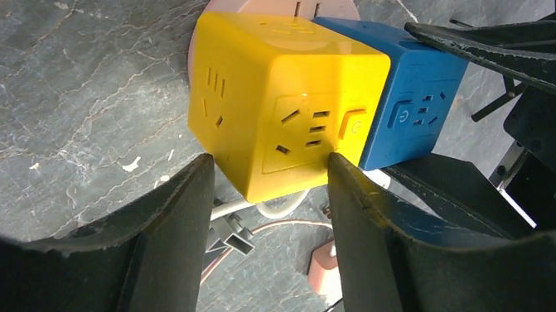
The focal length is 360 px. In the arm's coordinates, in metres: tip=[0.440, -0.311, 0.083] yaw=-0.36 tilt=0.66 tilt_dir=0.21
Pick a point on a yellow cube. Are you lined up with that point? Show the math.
Yellow cube: at (288, 79)
Going straight down, the gripper lands at: (268, 159)
Gap right in the picture ≈ 0.000 m
Gap up in the picture ≈ 0.043 m
Picture right, in the arm's axes = (cos(yaw), sin(yaw)) = (cos(-0.36), sin(-0.36)) = (0.936, -0.352)
Picture up, in the arm's axes = (-sin(yaw), cos(yaw)) = (0.352, 0.936)
Move = gap right · picture right + gap up · picture up = 0.000 · (0.936, -0.352) + 0.043 · (0.352, 0.936) = (0.015, 0.040) m
New position = tip + move = (0.440, -0.311) + (0.015, 0.040) = (0.455, -0.271) m
Length of the move = √(0.015² + 0.040²) = 0.043 m
Lined up (within 0.02 m)? 0.043 ≥ 0.02, so no
